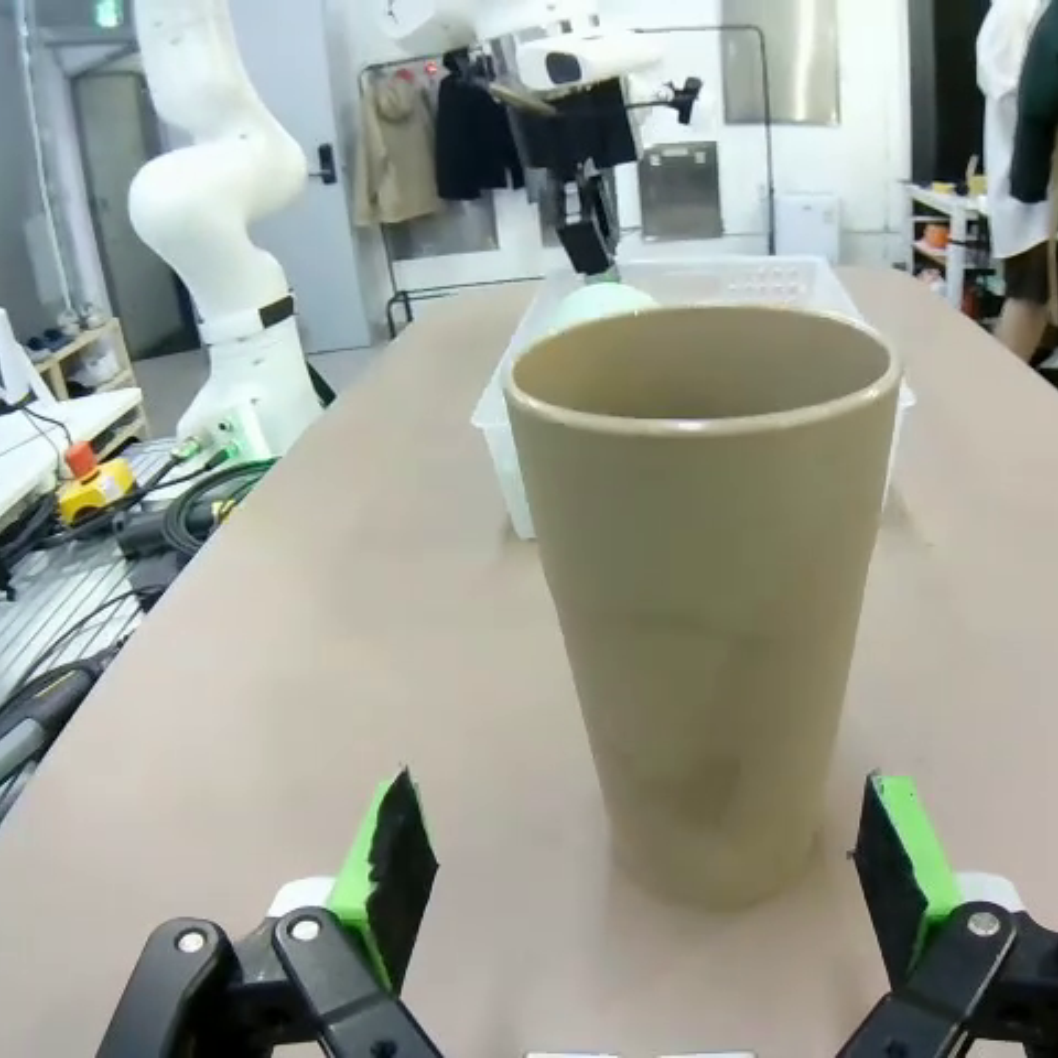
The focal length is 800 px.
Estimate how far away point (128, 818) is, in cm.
25.9
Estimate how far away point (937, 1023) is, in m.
0.08
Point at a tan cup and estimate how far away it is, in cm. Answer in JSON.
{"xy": [706, 446], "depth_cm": 13.1}
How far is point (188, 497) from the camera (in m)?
0.76
